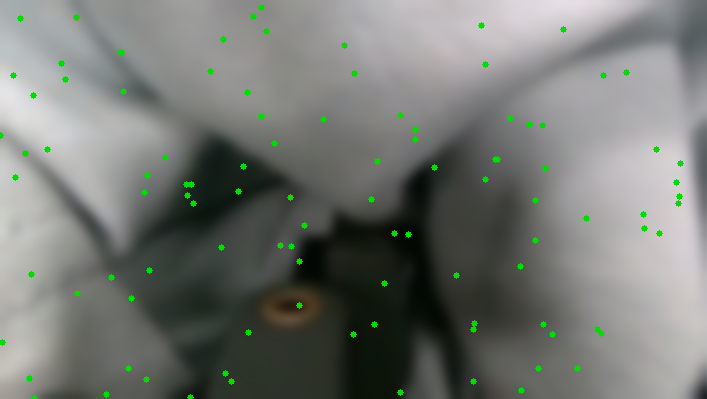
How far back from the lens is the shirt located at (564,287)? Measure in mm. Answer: approximately 66 mm
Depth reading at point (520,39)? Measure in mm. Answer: approximately 63 mm
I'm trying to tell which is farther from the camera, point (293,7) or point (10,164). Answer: point (10,164)
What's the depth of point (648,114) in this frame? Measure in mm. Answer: approximately 70 mm
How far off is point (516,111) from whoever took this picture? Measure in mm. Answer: approximately 68 mm
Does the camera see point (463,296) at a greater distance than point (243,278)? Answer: no
